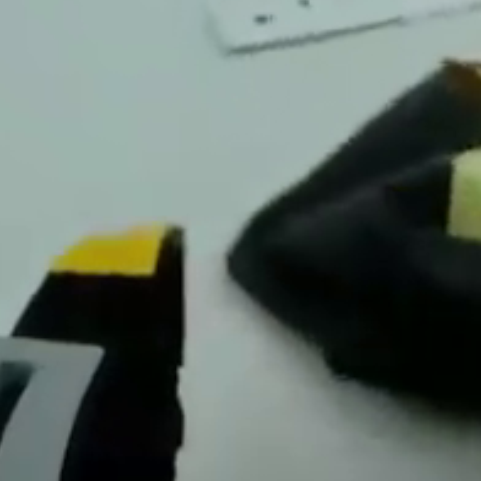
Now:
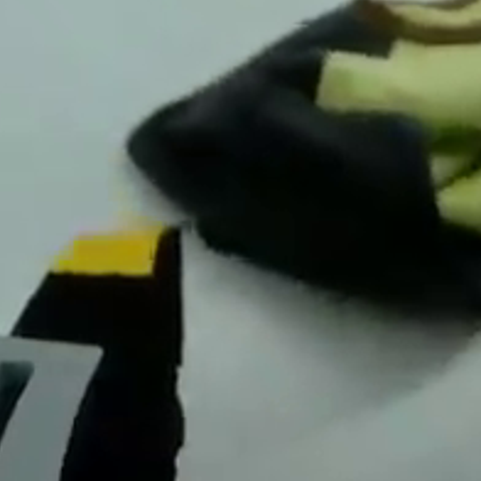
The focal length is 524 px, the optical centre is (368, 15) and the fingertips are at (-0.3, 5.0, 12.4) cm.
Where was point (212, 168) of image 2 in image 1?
[330, 294]
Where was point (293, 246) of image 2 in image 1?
[392, 357]
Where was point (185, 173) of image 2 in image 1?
[293, 294]
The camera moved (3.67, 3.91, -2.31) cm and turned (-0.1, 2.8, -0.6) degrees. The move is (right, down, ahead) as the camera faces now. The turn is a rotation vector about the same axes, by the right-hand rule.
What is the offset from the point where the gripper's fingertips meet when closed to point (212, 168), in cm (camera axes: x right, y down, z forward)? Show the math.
In image 1: (330, 294)
Lens distortion: too large to triangulate
Depth ≈ 18.4 cm
Right of the camera ≈ -5.9 cm
Down from the camera ≈ 5.7 cm
Offset = (right, down, depth) - fingertips = (-5.9, 5.7, 18.4) - (-0.3, 5.0, 12.4) = (-5.6, 0.7, 6.0) cm
Between the fingers? no
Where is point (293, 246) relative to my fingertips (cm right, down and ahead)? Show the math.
In image 1: (392, 357)
Lens distortion: too large to triangulate
Depth ≈ 16.8 cm
Right of the camera ≈ -2.6 cm
Down from the camera ≈ 8.0 cm
Offset = (right, down, depth) - fingertips = (-2.6, 8.0, 16.8) - (-0.3, 5.0, 12.4) = (-2.3, 3.0, 4.4) cm
Between the fingers? no
